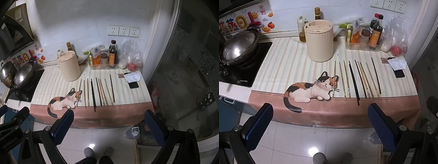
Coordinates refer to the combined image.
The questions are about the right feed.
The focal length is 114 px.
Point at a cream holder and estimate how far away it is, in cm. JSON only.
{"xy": [319, 41], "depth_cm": 53.3}
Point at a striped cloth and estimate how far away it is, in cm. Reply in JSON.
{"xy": [286, 63], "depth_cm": 66.5}
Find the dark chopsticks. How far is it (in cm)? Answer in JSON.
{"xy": [354, 82], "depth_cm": 56.2}
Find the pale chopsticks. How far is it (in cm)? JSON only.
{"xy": [367, 82], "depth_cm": 55.7}
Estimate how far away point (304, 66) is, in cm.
64.3
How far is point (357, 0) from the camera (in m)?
0.567
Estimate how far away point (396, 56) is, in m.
0.633
